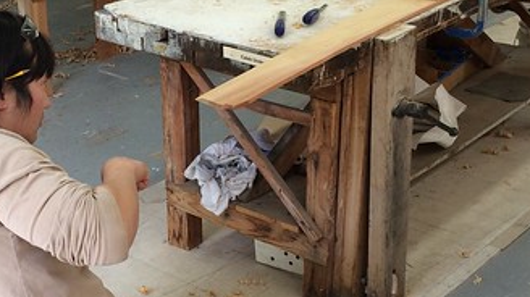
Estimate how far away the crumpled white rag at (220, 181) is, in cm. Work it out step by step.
Endpoints: (200, 203), (248, 157)
Real size ≈ 22.5 cm
Size in the image = √((248 - 200)² + (203 - 157)²) = 66 px
Focal length ≈ 830 px
Distance = focal length · real size / size in the image = 830 · 22.5 / 66 = 283.0 cm
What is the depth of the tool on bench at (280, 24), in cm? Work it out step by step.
Endpoints: (280, 11), (279, 38)
Real size ≈ 7.6 cm
Size in the image = √((280 - 279)² + (38 - 11)²) = 27 px
Distance = focal length · real size / size in the image = 830 · 7.6 / 27 = 233.6 cm
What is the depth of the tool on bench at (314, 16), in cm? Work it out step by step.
Endpoints: (302, 24), (326, 4)
Real size ≈ 9.1 cm
Size in the image = √((326 - 302)² + (24 - 4)²) = 31 px
Distance = focal length · real size / size in the image = 830 · 9.1 / 31 = 243.6 cm
